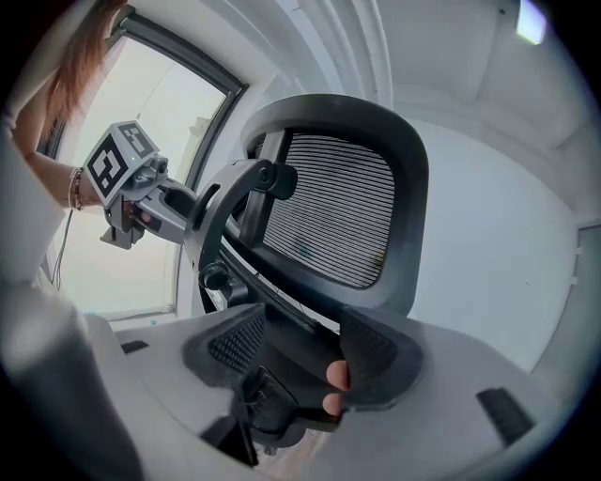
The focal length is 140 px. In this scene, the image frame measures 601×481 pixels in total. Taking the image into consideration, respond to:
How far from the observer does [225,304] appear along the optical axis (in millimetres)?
97

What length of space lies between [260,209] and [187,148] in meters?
0.981

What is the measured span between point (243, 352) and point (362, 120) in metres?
0.186

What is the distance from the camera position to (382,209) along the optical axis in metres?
0.103

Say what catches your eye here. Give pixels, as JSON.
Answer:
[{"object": "mesh", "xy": [338, 212]}]

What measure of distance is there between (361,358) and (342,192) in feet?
0.384

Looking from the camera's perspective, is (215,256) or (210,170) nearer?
(215,256)

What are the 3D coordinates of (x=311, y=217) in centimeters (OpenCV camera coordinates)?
(0.8, -1.7, 11.6)

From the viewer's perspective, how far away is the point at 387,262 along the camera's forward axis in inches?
3.89

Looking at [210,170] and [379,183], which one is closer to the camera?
[379,183]

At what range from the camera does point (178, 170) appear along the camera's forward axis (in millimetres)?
651

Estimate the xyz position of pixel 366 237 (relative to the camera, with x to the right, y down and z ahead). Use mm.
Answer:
(51, -1, 105)

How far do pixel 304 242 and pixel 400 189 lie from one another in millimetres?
91

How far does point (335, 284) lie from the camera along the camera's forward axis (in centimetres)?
10.1

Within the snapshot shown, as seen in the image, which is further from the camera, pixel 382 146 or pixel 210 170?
pixel 210 170

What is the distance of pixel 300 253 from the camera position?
0.116 m

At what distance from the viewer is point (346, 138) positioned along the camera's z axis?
0.339ft

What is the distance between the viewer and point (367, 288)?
0.097 m
